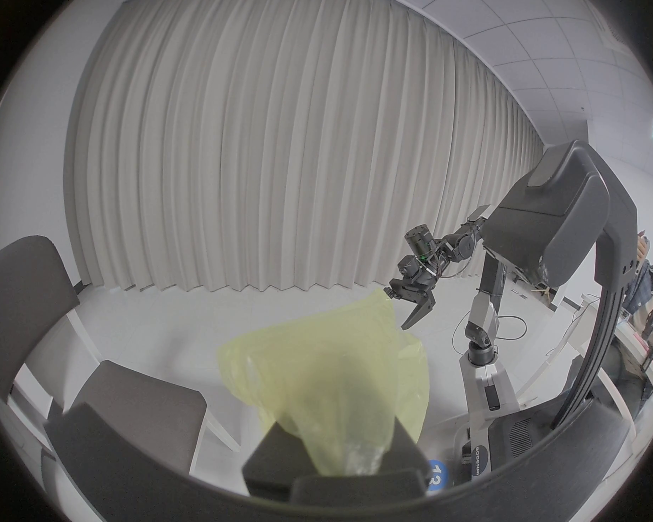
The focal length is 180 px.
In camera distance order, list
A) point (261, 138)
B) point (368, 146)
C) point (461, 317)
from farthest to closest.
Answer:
point (461, 317), point (368, 146), point (261, 138)

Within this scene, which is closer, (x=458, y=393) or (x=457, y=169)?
(x=458, y=393)

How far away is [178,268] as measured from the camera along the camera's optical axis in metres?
1.152

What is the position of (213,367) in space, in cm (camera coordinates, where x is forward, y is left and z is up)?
(76.7, 58.0, -54.2)

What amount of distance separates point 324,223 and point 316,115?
0.788 m

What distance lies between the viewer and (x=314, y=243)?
1408 mm

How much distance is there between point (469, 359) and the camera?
18.25 inches

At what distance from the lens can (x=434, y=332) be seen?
119.7cm

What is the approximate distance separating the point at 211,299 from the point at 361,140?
1.637 meters

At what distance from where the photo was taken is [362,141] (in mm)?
1175

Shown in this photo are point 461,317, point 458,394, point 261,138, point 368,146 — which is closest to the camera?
point 458,394

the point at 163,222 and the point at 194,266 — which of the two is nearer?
the point at 163,222

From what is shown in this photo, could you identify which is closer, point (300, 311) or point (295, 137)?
point (295, 137)

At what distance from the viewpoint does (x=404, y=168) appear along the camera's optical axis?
130.6 centimetres

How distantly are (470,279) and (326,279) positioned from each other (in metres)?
2.066

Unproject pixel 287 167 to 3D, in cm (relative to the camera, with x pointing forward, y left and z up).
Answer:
(112.4, 25.8, 61.7)

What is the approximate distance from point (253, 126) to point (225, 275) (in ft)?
3.667

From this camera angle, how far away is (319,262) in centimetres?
153.5

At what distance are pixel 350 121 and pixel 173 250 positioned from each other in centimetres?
156.1

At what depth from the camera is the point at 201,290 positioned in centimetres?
132.8

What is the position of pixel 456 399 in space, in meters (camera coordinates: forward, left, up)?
(0.695, -0.688, -0.747)

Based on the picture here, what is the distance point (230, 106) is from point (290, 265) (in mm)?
1241

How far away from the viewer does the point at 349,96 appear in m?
1.007
